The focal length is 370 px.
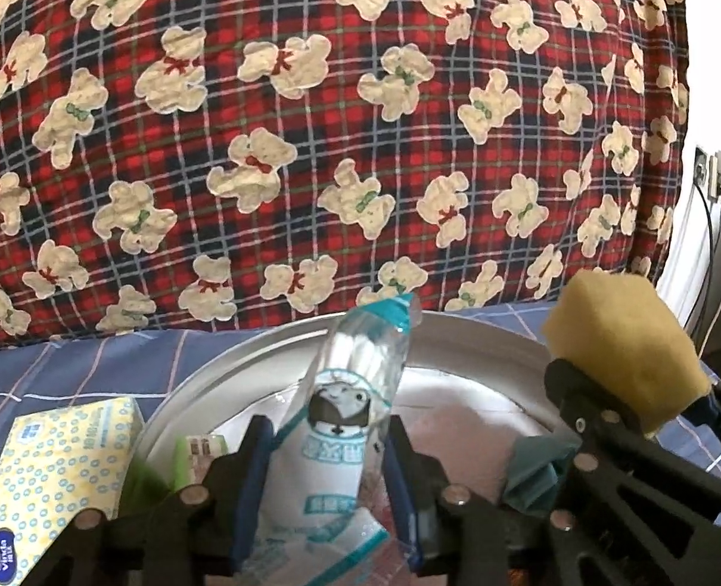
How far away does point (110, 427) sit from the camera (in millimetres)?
146

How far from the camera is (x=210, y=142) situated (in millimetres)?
260

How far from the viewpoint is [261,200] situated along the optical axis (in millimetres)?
298

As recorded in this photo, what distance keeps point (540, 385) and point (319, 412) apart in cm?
19.7

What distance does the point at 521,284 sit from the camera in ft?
1.380

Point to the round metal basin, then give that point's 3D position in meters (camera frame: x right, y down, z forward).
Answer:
(461, 338), at (0.072, 0.031, 0.252)

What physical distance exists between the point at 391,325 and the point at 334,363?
0.020 m

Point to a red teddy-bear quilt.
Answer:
(276, 106)

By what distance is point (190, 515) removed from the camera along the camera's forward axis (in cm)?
6.4

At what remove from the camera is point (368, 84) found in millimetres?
277

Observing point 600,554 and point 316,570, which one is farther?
point 316,570

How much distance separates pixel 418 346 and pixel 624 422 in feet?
0.592

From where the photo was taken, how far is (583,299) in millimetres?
117

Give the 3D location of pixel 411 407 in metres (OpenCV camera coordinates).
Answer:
(0.037, 0.080, 0.246)

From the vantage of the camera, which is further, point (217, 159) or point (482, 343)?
point (217, 159)

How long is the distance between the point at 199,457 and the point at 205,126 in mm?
243

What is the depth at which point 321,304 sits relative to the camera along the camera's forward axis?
37.1 cm

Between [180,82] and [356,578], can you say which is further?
[180,82]

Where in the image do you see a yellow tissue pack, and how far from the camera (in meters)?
[56, 487], 0.105 meters

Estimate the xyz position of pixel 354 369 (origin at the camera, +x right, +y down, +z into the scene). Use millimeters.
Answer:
(-2, 21, 99)
